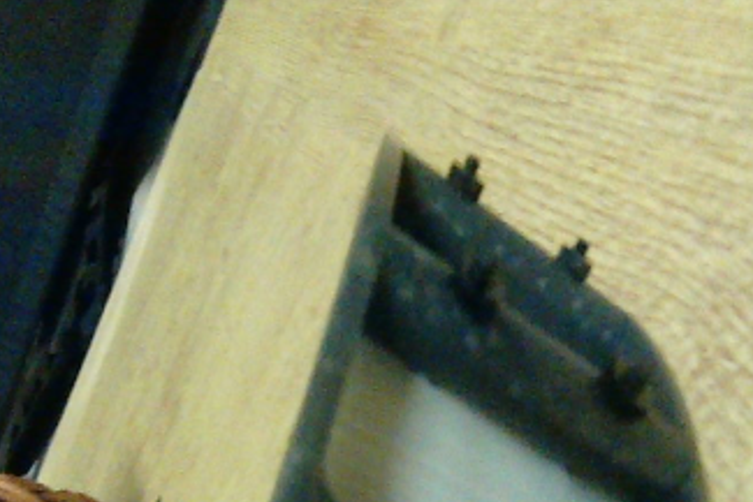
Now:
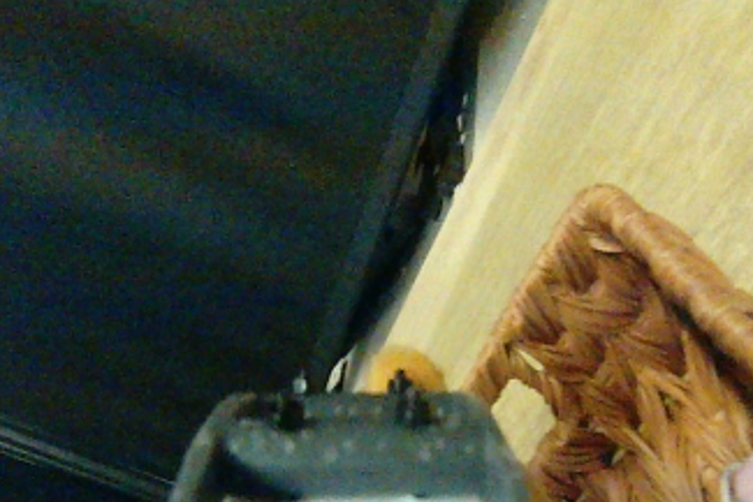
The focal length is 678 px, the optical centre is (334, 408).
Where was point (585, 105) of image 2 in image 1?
[130, 317]
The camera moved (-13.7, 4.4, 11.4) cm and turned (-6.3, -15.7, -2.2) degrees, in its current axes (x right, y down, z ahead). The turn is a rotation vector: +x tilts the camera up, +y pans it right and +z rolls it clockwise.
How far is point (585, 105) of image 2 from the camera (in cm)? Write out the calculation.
Same point in image 1: (130, 317)
Lens distortion: small
Without the rotation = (130, 317) rotated by (6.3, 15.7, 2.2) degrees = (325, 241)
Parallax in x = 325 - 585 = -260 px
Pixels from centre = 325 - 334 = -9 px
Depth = (focal length · move right - pixels from centre · move ahead) / parallax = (678 · (-13.7) - (-9) · 11.4) / (-260) = (-9288.6 - (-102.6)) / (-260) = -9186 / (-260) = 35.3 cm
